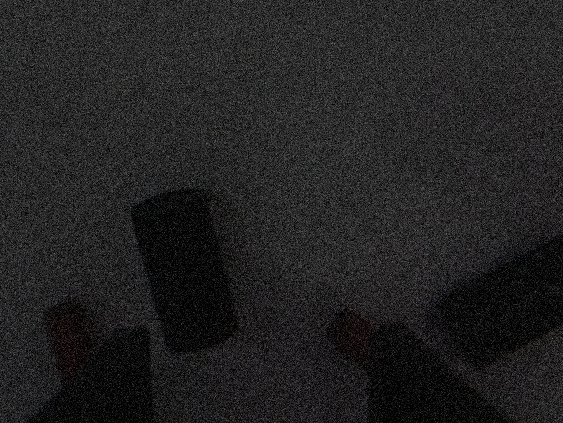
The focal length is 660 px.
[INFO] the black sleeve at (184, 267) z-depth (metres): 0.149
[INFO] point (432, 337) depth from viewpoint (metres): 0.177
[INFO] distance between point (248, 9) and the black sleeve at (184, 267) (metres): 0.061
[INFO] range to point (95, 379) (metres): 0.097
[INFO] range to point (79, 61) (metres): 0.151
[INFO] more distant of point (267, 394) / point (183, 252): point (267, 394)
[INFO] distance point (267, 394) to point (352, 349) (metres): 0.030
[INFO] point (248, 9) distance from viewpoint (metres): 0.149
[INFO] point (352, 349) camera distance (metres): 0.166
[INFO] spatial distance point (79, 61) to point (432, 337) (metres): 0.113
